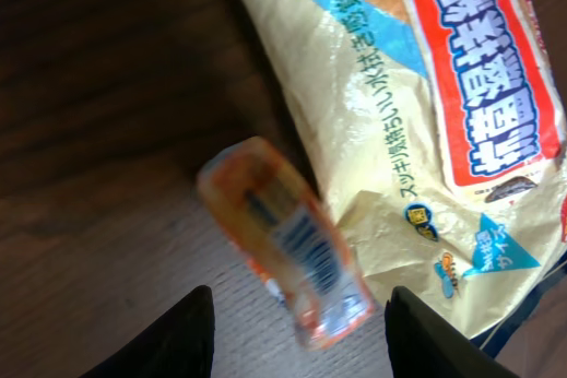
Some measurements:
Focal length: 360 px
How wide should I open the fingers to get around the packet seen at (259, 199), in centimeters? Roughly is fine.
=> 3
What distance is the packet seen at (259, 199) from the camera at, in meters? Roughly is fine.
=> 0.11
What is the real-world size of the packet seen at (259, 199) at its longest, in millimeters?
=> 72
